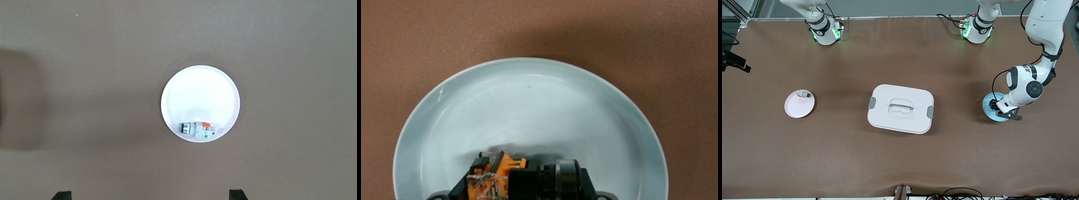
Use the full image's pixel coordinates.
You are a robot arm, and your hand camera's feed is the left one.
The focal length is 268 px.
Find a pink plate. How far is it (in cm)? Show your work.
Position in the image: (200, 95)
Endpoints: (160, 104), (240, 104)
Size in pixels = 240 - 160 = 80 px
Physical size: about 18.6 cm
Depth = focal length * physical size / size in pixels = 268 * 18.6 / 80 = 62.3 cm
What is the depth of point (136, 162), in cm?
67.4
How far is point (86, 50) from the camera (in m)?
0.631
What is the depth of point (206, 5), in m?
0.603
